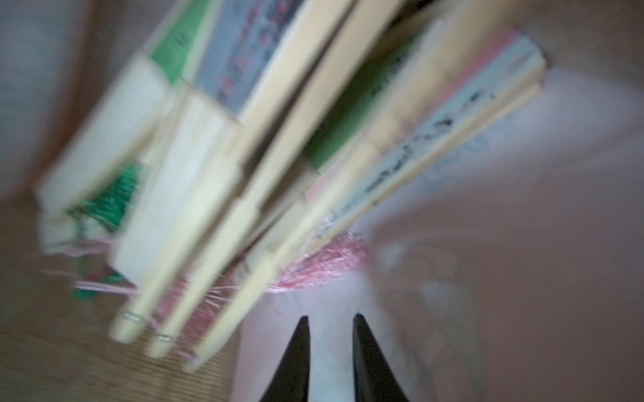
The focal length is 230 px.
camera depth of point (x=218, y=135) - 2.7 inches
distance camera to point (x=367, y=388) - 2.6 inches
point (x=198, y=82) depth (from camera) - 2.7 inches
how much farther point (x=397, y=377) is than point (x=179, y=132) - 2.3 inches
